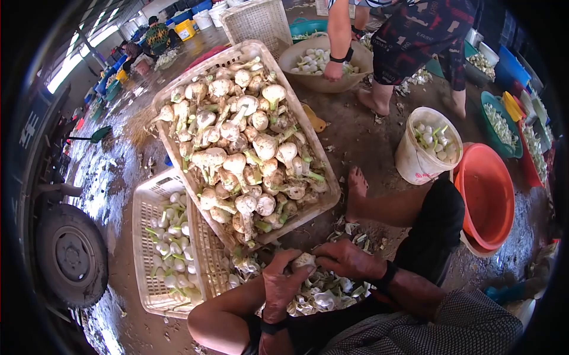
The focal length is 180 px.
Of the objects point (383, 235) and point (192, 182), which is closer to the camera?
point (192, 182)

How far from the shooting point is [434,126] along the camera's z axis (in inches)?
23.31

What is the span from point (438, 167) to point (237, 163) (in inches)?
26.04

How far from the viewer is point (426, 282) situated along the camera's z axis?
9.94 inches

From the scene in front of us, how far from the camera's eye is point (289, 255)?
350mm

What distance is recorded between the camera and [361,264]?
0.305 meters

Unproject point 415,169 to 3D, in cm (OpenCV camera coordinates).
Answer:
(50.7, -5.8, 60.8)

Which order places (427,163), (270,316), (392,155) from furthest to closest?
(392,155)
(427,163)
(270,316)

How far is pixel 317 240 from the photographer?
2.280 ft

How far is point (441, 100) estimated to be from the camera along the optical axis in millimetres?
850

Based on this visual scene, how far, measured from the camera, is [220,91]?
374mm

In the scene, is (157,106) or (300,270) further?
(157,106)

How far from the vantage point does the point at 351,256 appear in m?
0.311

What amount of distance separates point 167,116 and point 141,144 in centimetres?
118.9

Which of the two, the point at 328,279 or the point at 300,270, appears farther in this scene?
the point at 328,279

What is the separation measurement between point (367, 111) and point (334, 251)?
840 mm

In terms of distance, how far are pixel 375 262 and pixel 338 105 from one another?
2.794ft

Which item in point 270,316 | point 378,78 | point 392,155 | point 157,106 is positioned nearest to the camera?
point 270,316

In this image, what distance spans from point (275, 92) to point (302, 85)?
1.995 ft

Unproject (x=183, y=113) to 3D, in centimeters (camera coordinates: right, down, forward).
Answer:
(-26.8, -17.7, 37.7)

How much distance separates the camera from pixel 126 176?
3.406 ft

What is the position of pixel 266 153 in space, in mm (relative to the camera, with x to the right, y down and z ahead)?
(-51, -65, 386)

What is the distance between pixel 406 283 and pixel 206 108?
23.21 inches
